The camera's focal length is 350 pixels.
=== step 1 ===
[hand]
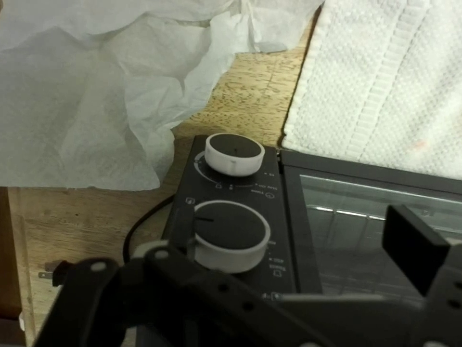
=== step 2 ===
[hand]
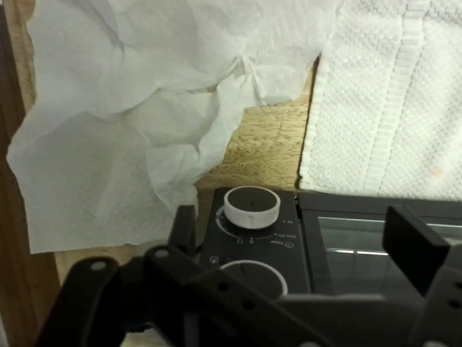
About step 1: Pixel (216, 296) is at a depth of 8.8 cm.
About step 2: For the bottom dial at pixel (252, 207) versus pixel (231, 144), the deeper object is pixel (231, 144).
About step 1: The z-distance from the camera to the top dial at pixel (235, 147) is 24.9 cm.
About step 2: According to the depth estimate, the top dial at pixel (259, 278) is 19.6 cm from the camera.
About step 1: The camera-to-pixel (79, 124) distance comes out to 31.2 cm.
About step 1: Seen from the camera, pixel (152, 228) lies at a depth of 36.5 cm.
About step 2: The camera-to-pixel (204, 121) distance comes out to 28.4 cm.
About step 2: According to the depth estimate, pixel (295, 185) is 33.9 cm from the camera.
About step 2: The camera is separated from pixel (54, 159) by 32.3 cm.
